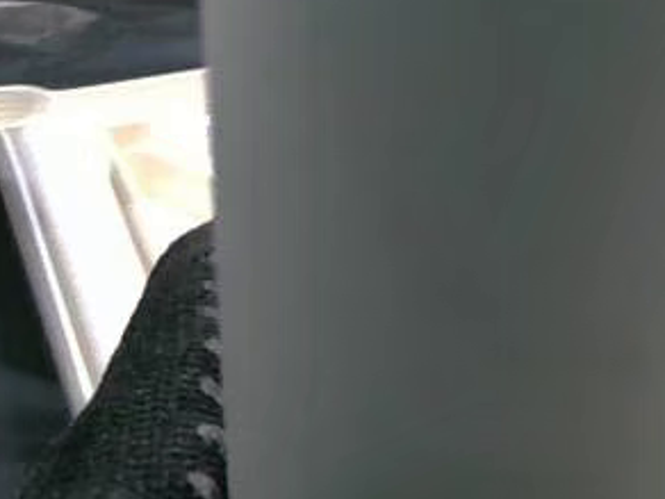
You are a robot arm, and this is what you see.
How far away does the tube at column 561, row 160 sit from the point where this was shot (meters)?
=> 0.052 meters
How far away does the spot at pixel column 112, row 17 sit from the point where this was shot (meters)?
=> 0.700 meters
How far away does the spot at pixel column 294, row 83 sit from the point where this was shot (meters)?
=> 0.055 meters
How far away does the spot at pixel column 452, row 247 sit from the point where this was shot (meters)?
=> 0.056 meters
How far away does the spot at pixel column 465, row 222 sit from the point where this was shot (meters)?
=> 0.055 meters
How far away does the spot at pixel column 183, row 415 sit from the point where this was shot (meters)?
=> 0.064 meters
